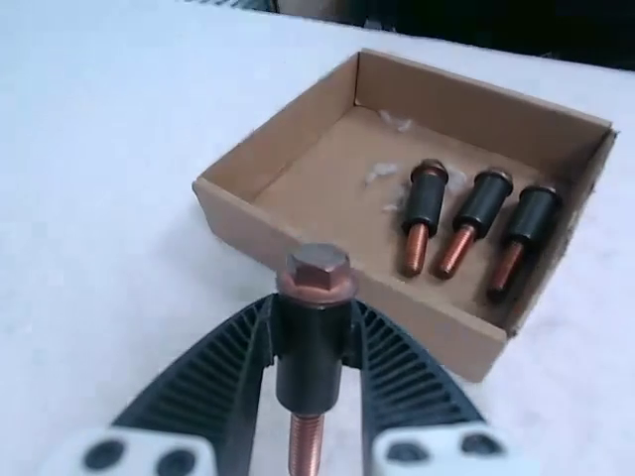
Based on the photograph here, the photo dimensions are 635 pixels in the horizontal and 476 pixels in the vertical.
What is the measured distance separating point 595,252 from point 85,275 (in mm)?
266

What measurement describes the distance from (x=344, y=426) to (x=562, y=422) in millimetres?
86

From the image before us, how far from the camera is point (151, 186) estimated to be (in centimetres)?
27.9

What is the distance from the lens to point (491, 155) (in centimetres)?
27.9

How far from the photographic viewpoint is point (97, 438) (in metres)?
0.072

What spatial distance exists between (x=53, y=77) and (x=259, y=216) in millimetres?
290

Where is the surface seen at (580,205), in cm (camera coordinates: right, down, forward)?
(11.2, -1.4, 19.6)

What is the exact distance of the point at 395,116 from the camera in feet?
1.004

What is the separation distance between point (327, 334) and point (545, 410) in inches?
4.65

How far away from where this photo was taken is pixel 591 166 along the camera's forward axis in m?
0.230

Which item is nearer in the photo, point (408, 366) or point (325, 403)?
point (408, 366)

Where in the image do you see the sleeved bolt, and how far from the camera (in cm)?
[314,328], 11.5 cm

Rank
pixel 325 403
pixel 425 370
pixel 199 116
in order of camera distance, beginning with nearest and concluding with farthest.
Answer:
pixel 425 370, pixel 325 403, pixel 199 116

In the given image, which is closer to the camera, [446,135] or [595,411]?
[595,411]

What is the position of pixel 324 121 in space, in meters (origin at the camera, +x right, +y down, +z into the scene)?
(0.000, -0.078, 0.300)

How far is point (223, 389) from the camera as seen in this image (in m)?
0.091

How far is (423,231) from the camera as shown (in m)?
0.225

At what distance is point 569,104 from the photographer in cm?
32.2
